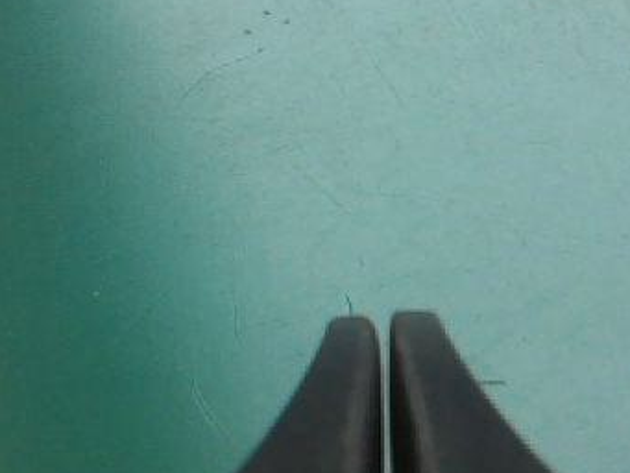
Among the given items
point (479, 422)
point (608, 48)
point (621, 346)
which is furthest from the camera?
point (608, 48)

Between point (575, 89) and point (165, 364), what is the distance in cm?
18.1

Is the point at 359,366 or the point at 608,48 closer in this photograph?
the point at 359,366

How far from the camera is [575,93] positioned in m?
0.342

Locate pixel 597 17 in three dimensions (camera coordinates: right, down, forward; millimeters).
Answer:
(116, -90, 364)

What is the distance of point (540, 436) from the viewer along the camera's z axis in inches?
10.57

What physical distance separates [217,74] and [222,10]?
39 millimetres

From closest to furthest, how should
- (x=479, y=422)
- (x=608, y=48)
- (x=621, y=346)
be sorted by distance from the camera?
(x=479, y=422)
(x=621, y=346)
(x=608, y=48)

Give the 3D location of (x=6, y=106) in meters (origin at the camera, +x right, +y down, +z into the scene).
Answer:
(-0.121, -0.052, 0.365)

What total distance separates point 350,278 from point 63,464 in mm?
101

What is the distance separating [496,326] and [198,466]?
3.88 inches

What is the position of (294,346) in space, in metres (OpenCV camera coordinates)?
(-0.006, 0.034, 0.293)

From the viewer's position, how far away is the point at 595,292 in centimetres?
29.3

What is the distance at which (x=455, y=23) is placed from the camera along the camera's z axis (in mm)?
370

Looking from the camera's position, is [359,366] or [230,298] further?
[230,298]

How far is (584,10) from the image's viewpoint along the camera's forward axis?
0.367 m

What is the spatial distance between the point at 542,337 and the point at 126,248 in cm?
14.2

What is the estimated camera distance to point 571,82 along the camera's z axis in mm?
345

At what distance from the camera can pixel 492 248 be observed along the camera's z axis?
12.03 inches

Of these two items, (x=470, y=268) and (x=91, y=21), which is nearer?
(x=470, y=268)

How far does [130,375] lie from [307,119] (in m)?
0.116

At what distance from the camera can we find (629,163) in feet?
1.051

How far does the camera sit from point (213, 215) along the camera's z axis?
1.066ft
